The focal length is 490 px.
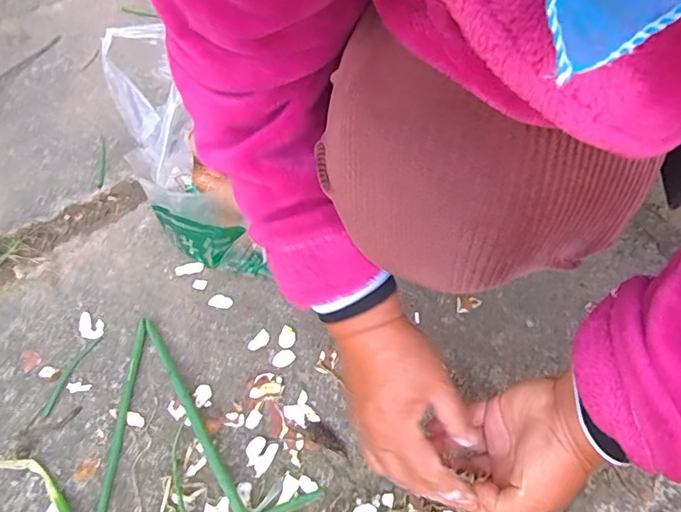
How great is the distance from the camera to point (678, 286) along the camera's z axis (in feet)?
0.84

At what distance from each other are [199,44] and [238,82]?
29 millimetres

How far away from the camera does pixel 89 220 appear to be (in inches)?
25.08

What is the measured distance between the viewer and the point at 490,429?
396 mm

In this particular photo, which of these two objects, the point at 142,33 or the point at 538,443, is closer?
the point at 538,443

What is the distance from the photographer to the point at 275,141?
311 mm

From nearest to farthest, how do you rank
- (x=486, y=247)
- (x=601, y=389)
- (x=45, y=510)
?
(x=486, y=247)
(x=601, y=389)
(x=45, y=510)

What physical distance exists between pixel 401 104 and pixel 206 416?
0.41 m

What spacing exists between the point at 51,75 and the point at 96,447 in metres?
0.60

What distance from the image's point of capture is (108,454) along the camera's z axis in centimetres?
48.7

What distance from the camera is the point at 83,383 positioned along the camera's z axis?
52.9 cm

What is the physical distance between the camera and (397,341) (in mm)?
351

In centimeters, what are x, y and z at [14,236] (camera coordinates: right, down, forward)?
(-41.4, -2.5, 62.7)

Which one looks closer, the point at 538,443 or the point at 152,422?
the point at 538,443

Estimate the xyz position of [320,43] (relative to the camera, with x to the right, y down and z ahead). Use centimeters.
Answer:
(-1.1, -11.5, 26.9)

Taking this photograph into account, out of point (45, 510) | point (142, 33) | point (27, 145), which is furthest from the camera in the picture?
point (27, 145)

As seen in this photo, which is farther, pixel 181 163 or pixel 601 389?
pixel 181 163

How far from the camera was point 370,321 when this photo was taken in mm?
355

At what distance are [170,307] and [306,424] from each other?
0.21 meters

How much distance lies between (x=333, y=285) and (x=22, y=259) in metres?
0.47

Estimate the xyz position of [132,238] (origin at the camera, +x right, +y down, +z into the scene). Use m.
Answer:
(-0.261, -0.021, 0.619)

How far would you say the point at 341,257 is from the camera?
1.106 ft

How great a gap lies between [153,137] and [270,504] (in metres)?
0.46
